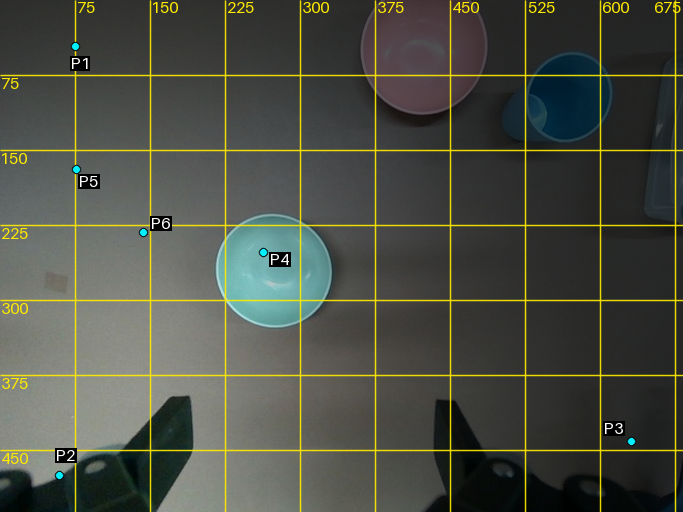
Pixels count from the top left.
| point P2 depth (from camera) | 0.588 metres |
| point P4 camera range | 0.518 metres |
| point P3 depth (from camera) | 0.560 metres |
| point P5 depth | 0.517 metres |
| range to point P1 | 0.494 metres |
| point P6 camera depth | 0.529 metres |
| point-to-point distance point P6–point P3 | 0.712 metres |
